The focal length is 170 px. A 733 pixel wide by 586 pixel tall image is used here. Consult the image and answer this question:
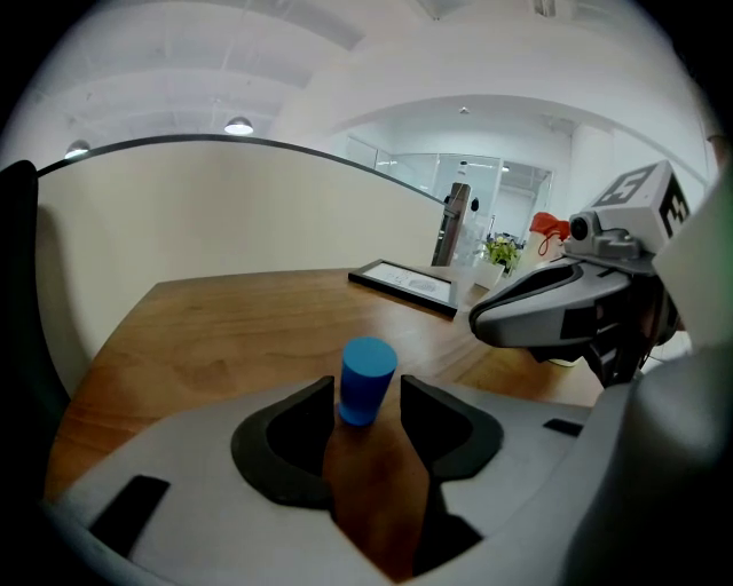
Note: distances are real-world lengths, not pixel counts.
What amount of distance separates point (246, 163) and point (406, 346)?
16.76 inches

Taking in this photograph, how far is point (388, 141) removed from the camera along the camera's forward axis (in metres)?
3.128

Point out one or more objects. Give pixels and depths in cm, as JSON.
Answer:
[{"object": "wooden table", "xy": [218, 333], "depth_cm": 15.5}]

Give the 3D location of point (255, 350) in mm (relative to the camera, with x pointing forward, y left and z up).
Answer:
(149, 110, -57)

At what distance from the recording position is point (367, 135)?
280.1 cm

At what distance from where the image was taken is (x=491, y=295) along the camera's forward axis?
0.112m

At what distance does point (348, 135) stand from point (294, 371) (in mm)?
3883

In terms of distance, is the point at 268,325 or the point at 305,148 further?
the point at 305,148

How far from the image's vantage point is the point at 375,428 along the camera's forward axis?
0.346 feet

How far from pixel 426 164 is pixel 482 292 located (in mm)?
3931

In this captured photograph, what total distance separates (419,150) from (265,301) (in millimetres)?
4239

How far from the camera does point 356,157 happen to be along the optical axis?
308.5 centimetres

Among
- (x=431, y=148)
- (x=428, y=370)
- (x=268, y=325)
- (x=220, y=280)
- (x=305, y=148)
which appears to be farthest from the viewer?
(x=431, y=148)

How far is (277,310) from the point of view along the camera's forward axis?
21.3 centimetres

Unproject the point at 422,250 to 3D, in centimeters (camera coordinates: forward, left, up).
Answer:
(93.5, -30.7, 24.5)

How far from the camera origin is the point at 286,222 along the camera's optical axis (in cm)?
36.2

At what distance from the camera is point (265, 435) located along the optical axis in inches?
1.61

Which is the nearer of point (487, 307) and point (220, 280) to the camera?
point (487, 307)
